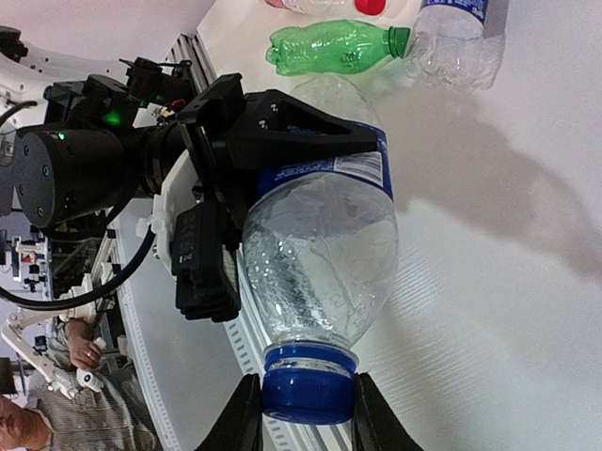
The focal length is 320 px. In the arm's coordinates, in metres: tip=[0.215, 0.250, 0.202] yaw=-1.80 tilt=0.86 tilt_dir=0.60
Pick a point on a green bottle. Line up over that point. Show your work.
Green bottle: pixel (329, 47)
Spot straight below the gripper: (459, 303)
Error right in the picture: about -0.091 m
Error up in the picture: about 0.253 m
Picture right, in the arm's axes = (cos(yaw), sin(yaw)) = (cos(-1.80), sin(-1.80)) = (-0.227, -0.974)
Picture up, in the arm's axes = (-sin(yaw), cos(yaw)) = (0.974, -0.227)
Move = error right * picture right + error up * picture up = -0.091 * (-0.227, -0.974) + 0.253 * (0.974, -0.227) = (0.267, 0.031) m
New position = tip + move = (0.215, 0.250) + (0.267, 0.031) = (0.482, 0.281) m
Distance to move = sqrt(0.267^2 + 0.031^2) = 0.269 m
Lined up before moving (within 0.02 m)? 0.269 >= 0.02, so no
